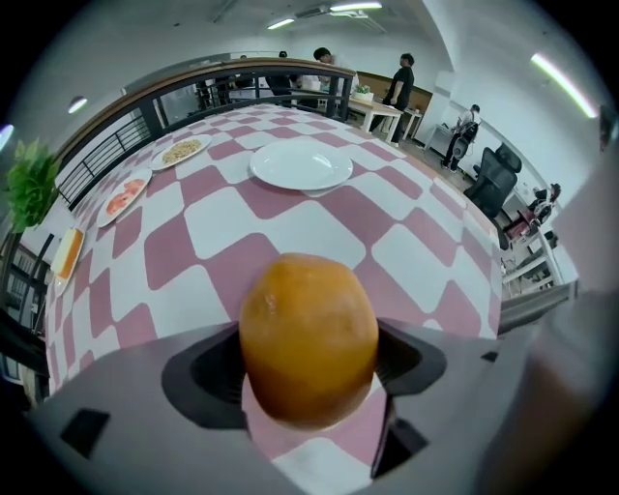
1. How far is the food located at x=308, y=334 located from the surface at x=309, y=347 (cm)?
approximately 0.7 cm
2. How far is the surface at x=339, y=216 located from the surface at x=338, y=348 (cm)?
approximately 13.1 cm
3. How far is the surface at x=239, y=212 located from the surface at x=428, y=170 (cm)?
approximately 41.2 cm
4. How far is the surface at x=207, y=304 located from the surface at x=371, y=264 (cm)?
approximately 15.2 cm
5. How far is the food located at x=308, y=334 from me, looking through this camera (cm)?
approximately 6.9 cm
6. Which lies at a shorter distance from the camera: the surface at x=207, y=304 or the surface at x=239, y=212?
the surface at x=207, y=304
